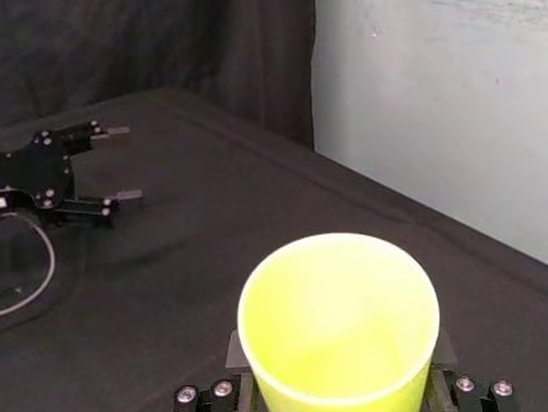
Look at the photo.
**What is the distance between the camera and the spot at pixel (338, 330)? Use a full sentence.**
The z-distance from the camera to the spot at pixel (338, 330) is 7.4in.

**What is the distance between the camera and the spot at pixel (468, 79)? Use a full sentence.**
The z-distance from the camera to the spot at pixel (468, 79) is 29.3in.

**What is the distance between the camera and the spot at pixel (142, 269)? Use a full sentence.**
The z-distance from the camera to the spot at pixel (142, 269) is 19.2in.

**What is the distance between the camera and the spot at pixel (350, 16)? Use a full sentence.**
The z-distance from the camera to the spot at pixel (350, 16) is 35.2in.

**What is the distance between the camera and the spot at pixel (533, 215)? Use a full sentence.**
The z-distance from the camera to the spot at pixel (533, 215) is 29.1in.

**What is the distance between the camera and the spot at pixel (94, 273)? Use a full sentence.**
The z-distance from the camera to the spot at pixel (94, 273) is 19.2in.

